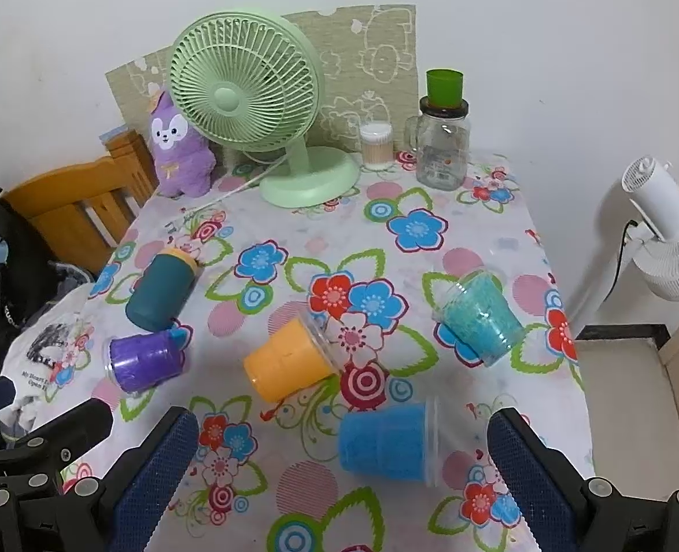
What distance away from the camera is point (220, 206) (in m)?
0.604

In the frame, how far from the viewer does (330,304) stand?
42.3cm

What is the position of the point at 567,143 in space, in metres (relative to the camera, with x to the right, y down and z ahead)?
(0.456, -0.281, 0.578)

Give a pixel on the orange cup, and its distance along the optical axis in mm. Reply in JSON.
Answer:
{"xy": [290, 359], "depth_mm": 318}

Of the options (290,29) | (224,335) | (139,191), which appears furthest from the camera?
(139,191)

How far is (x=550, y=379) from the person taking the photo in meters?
0.318

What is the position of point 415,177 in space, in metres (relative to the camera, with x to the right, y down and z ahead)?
(0.128, -0.170, 0.583)

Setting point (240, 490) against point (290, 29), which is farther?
point (290, 29)

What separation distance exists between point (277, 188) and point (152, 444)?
534 millimetres

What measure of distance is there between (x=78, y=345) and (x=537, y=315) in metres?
0.643

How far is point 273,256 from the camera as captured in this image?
1.623 feet

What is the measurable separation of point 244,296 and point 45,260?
92.4 cm

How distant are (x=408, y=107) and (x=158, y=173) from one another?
1.601ft

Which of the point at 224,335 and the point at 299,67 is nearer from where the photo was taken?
the point at 299,67

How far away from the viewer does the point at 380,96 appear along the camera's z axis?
580 mm

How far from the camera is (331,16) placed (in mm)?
474

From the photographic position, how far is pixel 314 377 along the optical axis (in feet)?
1.064

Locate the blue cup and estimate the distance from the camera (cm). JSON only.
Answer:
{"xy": [390, 447], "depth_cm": 24.7}

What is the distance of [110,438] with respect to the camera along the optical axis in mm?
333
